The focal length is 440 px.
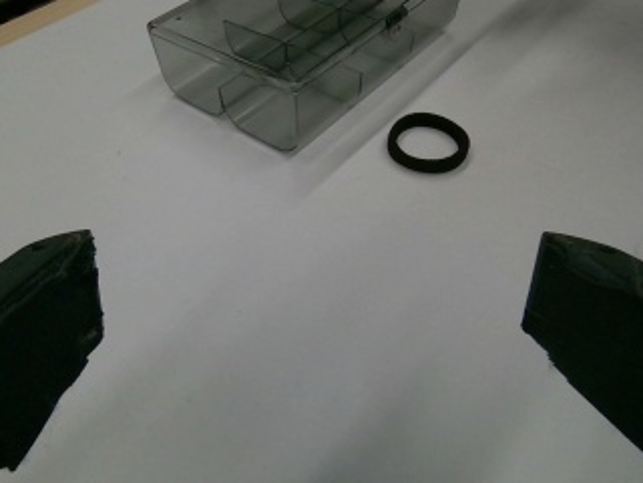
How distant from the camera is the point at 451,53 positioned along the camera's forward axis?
1.045ft

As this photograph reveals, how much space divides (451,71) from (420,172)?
10.3 cm

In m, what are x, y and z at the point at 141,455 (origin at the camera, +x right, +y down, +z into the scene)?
(-0.067, 0.080, 0.156)

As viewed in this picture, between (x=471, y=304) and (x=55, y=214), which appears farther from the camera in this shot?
(x=55, y=214)

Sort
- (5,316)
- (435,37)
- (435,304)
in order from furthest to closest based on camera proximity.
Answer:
(435,37), (435,304), (5,316)

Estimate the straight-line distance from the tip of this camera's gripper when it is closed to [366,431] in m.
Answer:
0.08

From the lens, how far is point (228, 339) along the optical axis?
0.18 meters

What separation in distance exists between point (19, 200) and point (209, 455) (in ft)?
0.61

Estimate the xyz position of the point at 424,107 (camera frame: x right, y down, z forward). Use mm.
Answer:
(64, -84, 280)

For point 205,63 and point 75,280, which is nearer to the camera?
point 75,280

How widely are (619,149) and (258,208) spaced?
202 millimetres

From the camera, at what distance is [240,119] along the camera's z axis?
26.5 cm

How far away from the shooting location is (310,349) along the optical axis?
0.18 meters

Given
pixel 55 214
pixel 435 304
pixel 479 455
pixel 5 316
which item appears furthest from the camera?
pixel 55 214

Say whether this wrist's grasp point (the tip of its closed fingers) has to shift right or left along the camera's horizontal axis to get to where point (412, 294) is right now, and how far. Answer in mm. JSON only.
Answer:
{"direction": "right", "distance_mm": 41}

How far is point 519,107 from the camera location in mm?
280

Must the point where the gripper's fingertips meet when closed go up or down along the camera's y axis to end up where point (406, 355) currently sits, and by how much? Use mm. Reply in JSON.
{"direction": "down", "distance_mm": 39}

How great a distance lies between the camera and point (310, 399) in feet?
0.56

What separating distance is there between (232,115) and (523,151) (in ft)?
0.56

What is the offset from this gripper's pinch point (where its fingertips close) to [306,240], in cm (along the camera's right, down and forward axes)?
(-0.7, -0.8, 10.3)

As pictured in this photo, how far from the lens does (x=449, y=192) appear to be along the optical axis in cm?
23.6

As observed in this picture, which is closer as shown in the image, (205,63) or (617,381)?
(617,381)

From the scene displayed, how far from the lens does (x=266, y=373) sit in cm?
17.5

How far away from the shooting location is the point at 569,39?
1.074 feet

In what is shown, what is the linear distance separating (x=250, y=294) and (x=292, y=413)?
0.186 ft

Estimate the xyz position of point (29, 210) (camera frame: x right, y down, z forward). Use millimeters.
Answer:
(-165, -18, 231)

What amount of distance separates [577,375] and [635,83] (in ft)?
0.94
